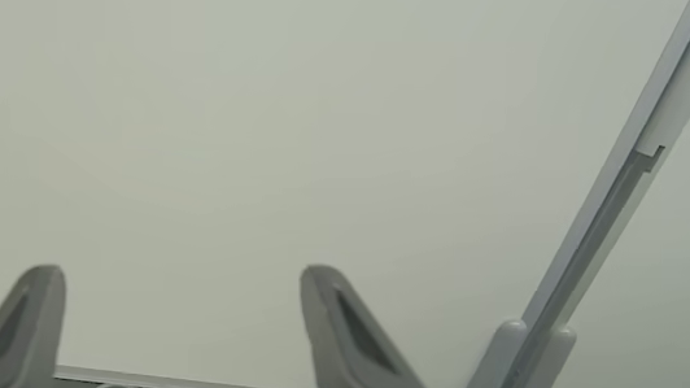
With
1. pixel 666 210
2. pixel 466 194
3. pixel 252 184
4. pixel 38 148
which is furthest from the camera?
pixel 666 210

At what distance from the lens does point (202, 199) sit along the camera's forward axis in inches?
27.20

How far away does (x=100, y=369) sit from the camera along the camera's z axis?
2.435 ft

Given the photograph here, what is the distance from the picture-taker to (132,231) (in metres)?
0.681

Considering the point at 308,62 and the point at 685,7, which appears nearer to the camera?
the point at 308,62

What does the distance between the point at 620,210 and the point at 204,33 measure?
0.558m

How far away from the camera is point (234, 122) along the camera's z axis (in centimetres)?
66.8

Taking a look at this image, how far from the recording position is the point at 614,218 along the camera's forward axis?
34.09 inches

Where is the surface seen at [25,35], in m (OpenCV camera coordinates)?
(-0.303, -0.155, 0.569)

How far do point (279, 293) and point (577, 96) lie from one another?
1.317 ft

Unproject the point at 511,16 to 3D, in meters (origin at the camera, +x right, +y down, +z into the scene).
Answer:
(0.166, -0.182, 0.714)

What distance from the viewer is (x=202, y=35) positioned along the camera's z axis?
0.624 meters

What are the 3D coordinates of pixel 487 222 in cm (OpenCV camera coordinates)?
(16.6, 3.6, 81.4)

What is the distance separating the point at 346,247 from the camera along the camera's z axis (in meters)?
0.771

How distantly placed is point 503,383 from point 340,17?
1.897ft

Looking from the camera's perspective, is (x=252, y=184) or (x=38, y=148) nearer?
(x=38, y=148)

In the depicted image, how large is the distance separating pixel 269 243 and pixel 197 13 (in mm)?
271

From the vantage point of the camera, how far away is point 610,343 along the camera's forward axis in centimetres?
95.9

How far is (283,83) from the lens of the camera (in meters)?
0.668

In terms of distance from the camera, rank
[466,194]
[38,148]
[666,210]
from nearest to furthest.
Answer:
[38,148], [466,194], [666,210]

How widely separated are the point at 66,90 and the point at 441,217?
1.483ft

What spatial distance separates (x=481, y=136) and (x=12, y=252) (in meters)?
0.543

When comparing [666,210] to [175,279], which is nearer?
[175,279]
